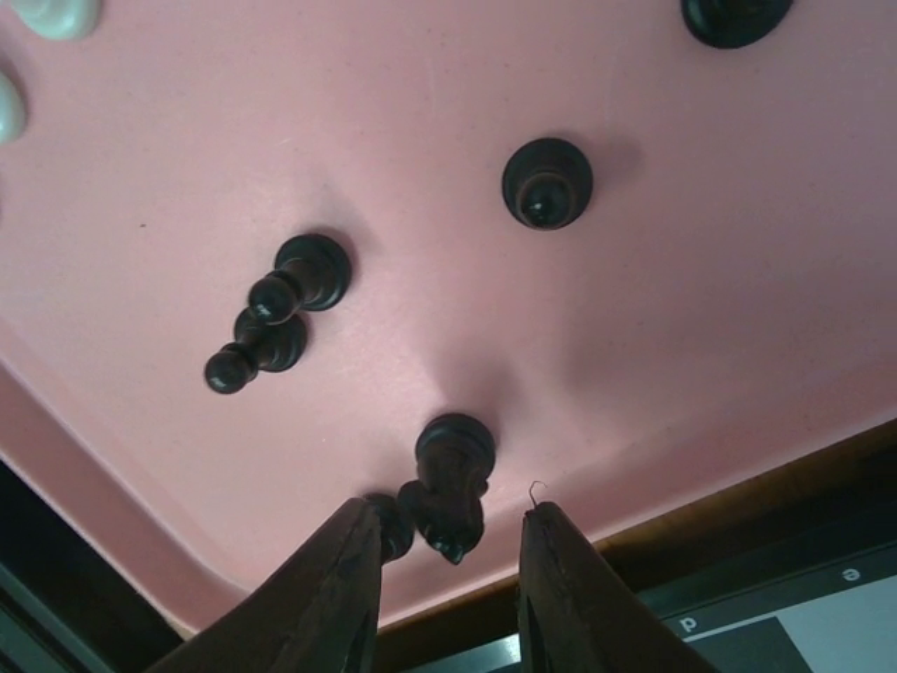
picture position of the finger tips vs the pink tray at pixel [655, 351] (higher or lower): lower
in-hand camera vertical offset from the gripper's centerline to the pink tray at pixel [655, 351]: 2 cm up
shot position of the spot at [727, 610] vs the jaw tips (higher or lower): lower
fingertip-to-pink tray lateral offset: 4 cm right
